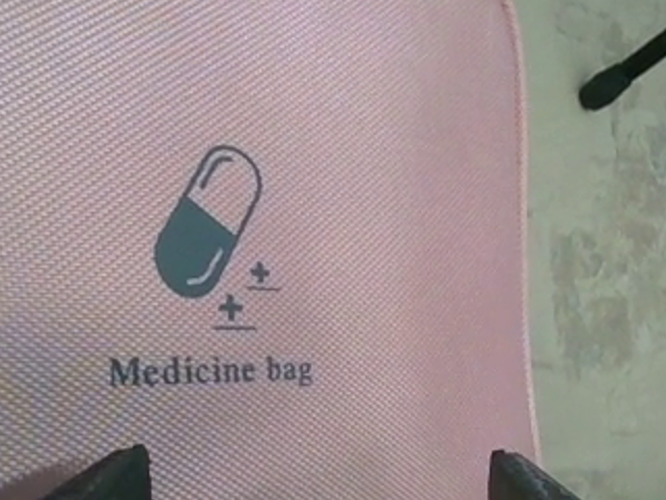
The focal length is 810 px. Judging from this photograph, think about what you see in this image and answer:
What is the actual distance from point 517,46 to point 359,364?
128 mm

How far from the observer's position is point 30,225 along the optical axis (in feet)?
0.529

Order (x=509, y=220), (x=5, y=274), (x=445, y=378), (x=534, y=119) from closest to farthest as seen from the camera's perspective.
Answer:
(x=5, y=274)
(x=445, y=378)
(x=509, y=220)
(x=534, y=119)

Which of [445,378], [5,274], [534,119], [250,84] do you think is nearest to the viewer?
[5,274]

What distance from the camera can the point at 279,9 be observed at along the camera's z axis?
210 millimetres

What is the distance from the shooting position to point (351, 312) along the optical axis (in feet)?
0.690

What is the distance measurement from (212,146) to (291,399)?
0.062 meters

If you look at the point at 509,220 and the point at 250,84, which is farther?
the point at 509,220

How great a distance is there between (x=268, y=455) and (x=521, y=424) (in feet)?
0.329

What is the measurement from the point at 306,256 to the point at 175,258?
0.037 m

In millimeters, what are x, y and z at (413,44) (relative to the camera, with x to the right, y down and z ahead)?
(24, -59, 240)

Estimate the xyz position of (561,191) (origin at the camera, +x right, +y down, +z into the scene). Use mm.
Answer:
(126, -31, 447)

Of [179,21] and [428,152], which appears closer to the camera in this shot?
[179,21]

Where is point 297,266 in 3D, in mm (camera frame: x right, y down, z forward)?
(-9, 4, 201)

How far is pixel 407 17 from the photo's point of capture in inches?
9.45

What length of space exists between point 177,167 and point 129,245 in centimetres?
2.2

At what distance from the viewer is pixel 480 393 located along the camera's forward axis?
0.242m

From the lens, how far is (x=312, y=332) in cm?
20.1

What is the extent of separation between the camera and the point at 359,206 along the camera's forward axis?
21.8 centimetres

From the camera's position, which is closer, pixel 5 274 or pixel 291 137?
pixel 5 274

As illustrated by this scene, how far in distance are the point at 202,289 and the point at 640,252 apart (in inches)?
14.82

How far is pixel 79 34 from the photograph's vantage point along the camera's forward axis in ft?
0.576

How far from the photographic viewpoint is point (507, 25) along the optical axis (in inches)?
10.72
